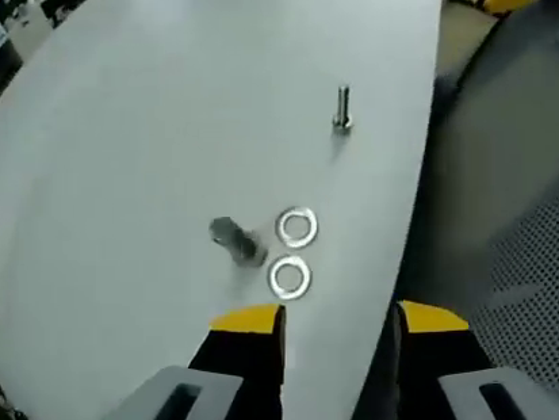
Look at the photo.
Along the optical axis, the point at [137, 23] is offset behind the point at [229, 275] by 213mm.
A straight line from the point at [117, 171] to the point at [137, 23] would be 380mm long.
The estimated distance from the point at [133, 160] to the point at [443, 110] is 372mm.
The image puts the point at [117, 171] at a depth of 307mm.
